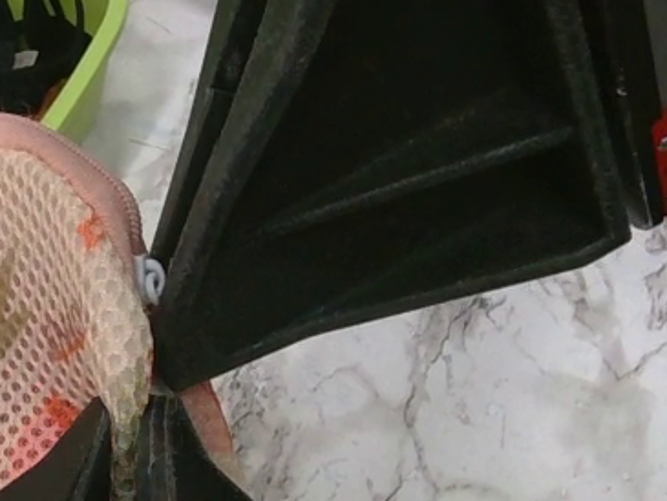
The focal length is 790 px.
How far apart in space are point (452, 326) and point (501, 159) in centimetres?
26.5

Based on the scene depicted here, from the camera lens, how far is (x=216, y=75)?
13.2cm

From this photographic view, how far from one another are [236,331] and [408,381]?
23.4cm

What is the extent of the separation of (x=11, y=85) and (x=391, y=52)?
9.00 inches

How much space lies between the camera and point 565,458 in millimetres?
361

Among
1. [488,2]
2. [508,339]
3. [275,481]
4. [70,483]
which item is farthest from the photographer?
[508,339]

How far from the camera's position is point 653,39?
0.363 feet

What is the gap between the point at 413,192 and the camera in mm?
137

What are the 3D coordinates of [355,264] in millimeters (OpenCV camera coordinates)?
(3, 3, 141)

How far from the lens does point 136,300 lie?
13.2 cm

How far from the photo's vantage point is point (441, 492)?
344 millimetres

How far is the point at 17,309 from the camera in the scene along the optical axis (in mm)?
146

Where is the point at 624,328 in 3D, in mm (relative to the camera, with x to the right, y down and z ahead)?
(130, 37, 396)

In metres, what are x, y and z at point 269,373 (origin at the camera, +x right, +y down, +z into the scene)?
(-0.030, 0.056, 0.358)

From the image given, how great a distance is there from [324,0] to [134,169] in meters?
0.31

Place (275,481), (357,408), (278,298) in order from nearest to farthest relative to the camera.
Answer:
(278,298) → (275,481) → (357,408)

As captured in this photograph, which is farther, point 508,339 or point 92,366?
point 508,339

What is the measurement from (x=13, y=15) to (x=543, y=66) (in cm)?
35.5

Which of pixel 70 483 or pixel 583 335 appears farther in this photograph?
pixel 583 335

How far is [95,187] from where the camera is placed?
0.14 m

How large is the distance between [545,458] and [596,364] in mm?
53

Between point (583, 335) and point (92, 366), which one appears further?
point (583, 335)

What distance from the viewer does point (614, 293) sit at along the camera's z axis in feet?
1.33
